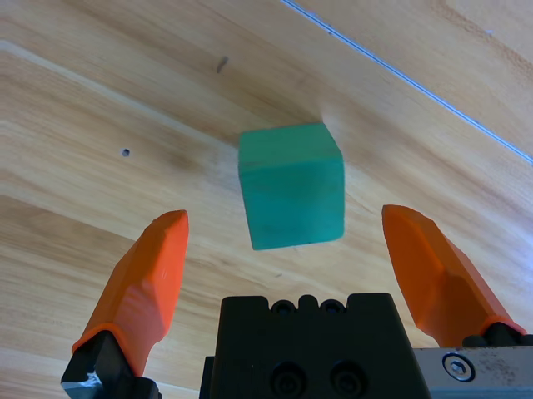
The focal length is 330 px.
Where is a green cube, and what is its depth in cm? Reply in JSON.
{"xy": [291, 166], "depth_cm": 12.3}
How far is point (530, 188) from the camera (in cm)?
18.1
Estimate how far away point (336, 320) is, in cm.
7.3
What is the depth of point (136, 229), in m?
0.184
